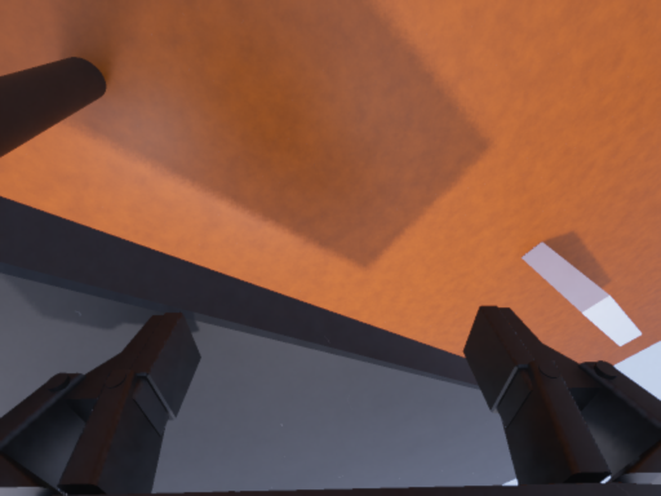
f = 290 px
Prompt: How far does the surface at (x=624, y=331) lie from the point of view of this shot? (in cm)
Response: approximately 150.2 centimeters

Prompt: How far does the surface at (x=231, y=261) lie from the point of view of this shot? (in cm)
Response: approximately 114.1 centimeters

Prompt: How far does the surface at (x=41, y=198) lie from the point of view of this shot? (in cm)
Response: approximately 84.6 centimeters

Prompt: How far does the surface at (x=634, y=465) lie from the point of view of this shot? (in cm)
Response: approximately 5.8 centimeters

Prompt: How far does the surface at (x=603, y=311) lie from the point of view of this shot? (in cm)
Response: approximately 129.2 centimeters

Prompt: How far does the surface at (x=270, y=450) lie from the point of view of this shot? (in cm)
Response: approximately 21.1 centimeters

